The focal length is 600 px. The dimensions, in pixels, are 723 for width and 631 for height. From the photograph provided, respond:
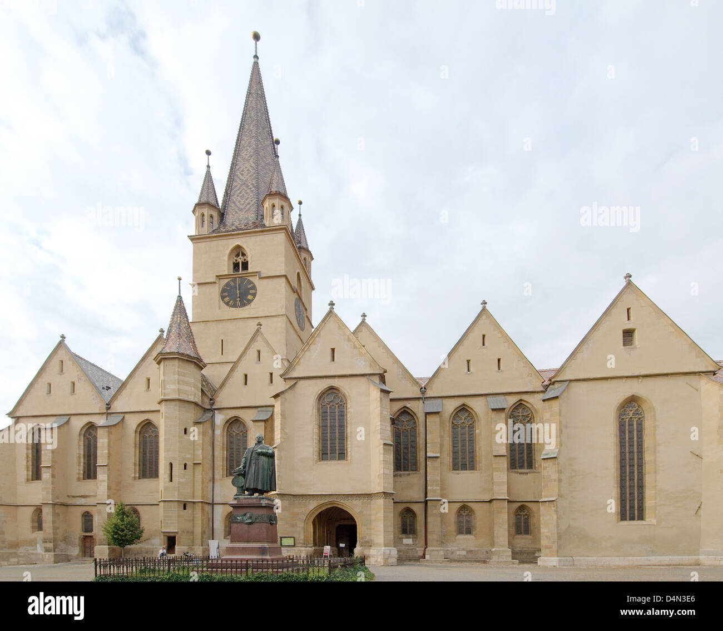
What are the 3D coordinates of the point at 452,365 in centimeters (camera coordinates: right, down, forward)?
(560, 310, 3716)

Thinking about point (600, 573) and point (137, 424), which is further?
point (137, 424)

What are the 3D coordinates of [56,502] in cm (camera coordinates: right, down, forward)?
(-1943, 1192, 3841)

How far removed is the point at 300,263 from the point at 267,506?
106ft

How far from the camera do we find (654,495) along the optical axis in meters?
29.9

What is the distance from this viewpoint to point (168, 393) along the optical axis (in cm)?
3694

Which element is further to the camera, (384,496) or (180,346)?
(180,346)

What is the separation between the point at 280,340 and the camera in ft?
148

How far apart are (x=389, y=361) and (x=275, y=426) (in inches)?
335

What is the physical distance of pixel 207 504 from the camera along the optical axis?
122 feet

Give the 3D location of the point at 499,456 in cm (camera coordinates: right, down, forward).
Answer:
(777, 792, 3403)

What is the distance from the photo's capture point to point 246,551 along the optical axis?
21297 millimetres

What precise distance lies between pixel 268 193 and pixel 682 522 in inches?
1405

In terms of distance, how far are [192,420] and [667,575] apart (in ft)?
87.6

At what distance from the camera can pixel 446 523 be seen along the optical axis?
34.6 m

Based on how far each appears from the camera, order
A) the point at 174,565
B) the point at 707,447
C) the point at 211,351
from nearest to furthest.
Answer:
the point at 174,565 < the point at 707,447 < the point at 211,351

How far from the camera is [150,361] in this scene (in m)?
40.6

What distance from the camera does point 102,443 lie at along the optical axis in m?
38.5

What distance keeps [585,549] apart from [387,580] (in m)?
13.9

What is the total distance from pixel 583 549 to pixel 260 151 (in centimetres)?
3958

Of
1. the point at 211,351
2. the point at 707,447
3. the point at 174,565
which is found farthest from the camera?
the point at 211,351

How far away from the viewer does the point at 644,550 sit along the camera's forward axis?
1154 inches
